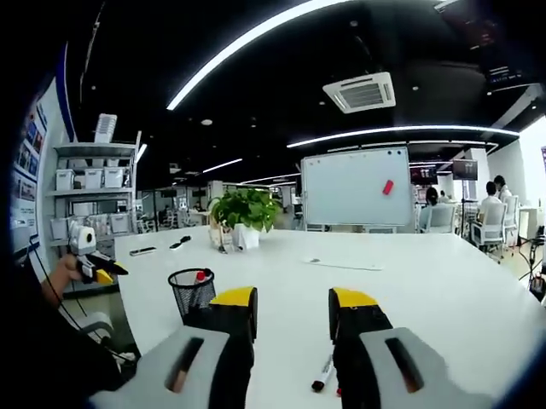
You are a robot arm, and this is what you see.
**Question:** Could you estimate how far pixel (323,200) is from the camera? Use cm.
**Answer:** 150.0 centimetres, roughly.

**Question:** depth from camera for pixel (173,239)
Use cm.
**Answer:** 111.9 centimetres or so.

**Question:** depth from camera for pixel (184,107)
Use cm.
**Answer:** Around 245.7 centimetres.

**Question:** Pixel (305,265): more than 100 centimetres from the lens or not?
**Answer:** no

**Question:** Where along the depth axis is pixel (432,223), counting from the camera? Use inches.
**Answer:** I'd estimate 69.8 inches.

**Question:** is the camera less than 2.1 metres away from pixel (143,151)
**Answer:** no

